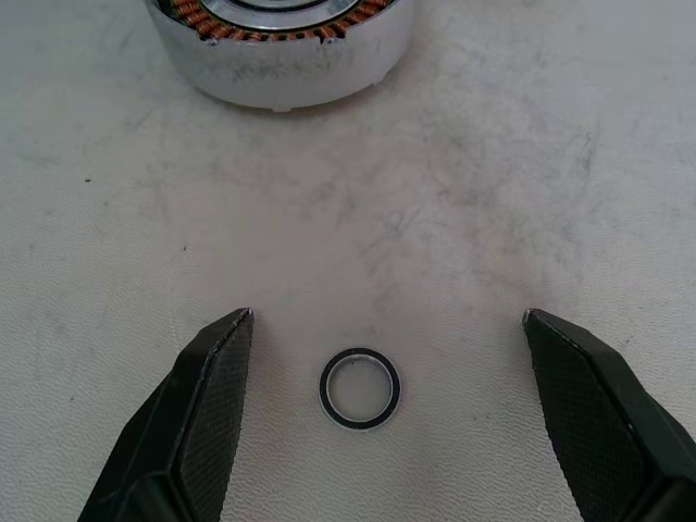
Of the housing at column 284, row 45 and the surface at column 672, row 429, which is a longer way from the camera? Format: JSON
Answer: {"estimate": "housing at column 284, row 45"}
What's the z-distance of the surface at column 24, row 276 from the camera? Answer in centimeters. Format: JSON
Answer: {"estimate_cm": 11.8}
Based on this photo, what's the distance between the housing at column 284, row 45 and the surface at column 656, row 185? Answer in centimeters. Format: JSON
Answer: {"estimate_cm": 11.6}
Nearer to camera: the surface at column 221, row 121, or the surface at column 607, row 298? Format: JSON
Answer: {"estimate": "surface at column 607, row 298"}
